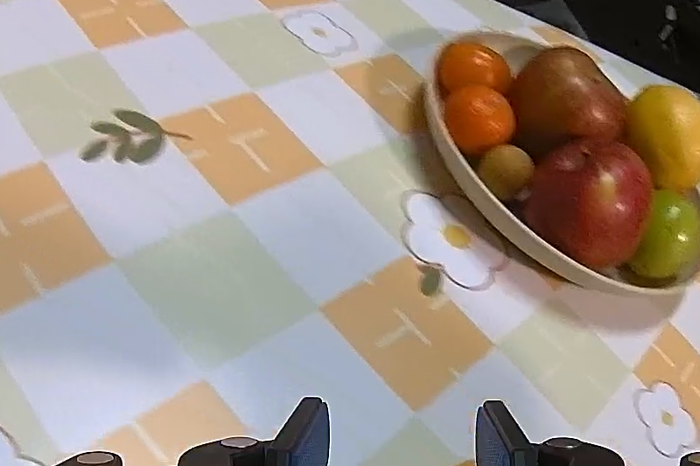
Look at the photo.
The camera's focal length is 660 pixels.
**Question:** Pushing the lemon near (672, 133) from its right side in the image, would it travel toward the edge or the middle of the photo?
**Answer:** The middle

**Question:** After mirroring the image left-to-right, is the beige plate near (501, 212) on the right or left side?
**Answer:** Left

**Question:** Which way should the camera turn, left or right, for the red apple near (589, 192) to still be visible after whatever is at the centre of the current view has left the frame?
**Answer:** Right

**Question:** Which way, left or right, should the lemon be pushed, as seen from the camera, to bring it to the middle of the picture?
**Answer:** Left

